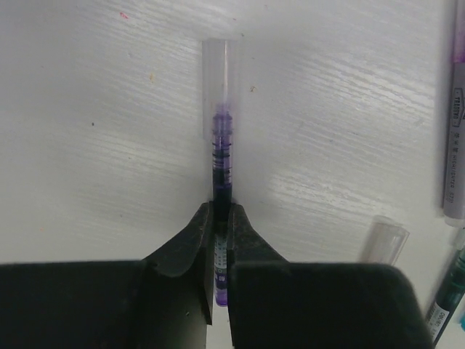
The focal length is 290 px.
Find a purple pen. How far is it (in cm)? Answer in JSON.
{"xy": [219, 52], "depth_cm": 12.2}
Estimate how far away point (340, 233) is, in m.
0.155
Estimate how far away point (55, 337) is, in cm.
2.9
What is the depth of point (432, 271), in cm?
16.4
